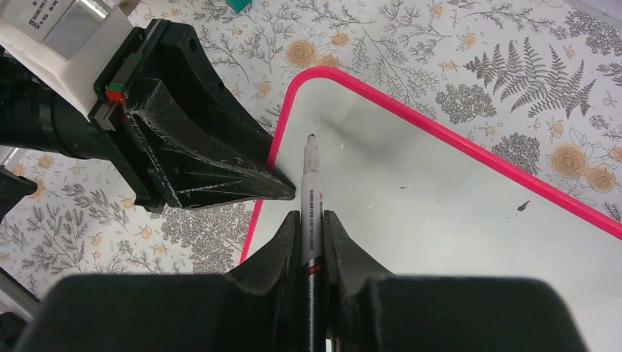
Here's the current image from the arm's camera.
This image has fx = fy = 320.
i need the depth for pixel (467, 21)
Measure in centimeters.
That's 41.0 cm.
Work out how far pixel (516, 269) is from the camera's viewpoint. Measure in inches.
It's roughly 7.2 in from the lens.
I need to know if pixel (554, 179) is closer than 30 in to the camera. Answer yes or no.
Yes
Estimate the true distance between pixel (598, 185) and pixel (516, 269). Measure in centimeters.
29.5 cm or so.
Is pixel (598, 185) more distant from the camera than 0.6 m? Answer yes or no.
No
